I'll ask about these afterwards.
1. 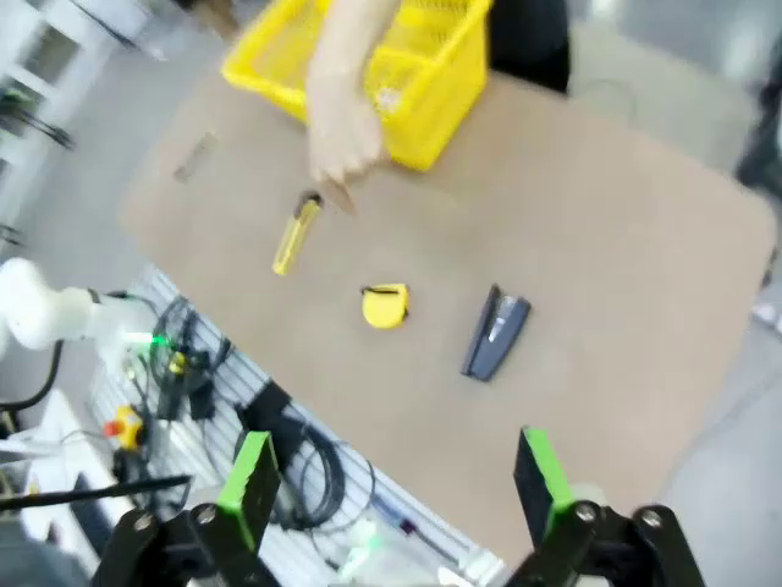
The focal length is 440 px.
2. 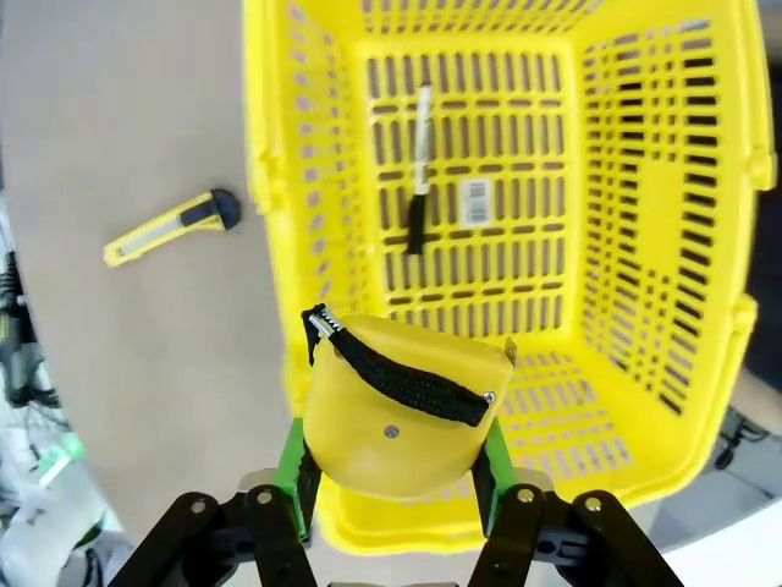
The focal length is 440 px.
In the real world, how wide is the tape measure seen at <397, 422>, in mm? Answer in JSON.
{"estimate_mm": 52}
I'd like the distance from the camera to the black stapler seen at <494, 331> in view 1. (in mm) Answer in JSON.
{"estimate_mm": 528}
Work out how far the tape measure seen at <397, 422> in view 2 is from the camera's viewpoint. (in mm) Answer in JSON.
{"estimate_mm": 117}
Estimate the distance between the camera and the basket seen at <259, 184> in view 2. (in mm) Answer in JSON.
{"estimate_mm": 166}
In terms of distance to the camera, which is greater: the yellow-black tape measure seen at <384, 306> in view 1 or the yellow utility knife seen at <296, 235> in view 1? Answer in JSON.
{"estimate": "yellow utility knife"}
